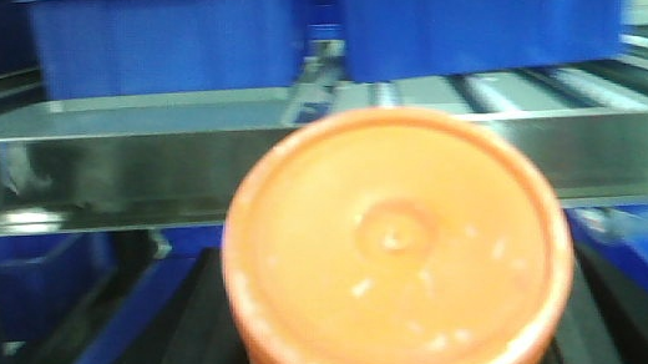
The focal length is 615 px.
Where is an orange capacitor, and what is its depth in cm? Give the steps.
Position in the image: (398, 252)
Opposite edges: (223, 273), (572, 273)
Size in pixels = 572 - 223 = 349 px
Real size ≈ 4.7 cm
Distance = focal length * real size / size in pixels = 615 * 4.7 / 349 = 8.3 cm
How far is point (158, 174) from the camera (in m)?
0.64
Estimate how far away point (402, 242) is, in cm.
8.7
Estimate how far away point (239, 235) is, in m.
0.09
